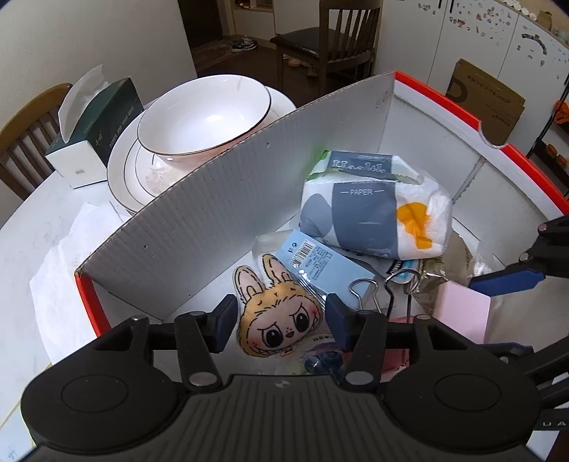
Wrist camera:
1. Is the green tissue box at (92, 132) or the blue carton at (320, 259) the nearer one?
the blue carton
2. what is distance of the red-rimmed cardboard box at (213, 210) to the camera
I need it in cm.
15.8 centimetres
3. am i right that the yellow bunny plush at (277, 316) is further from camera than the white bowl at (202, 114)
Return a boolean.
false
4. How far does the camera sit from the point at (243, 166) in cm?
15.1 centimetres
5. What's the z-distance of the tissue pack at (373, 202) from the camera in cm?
16.2 centimetres
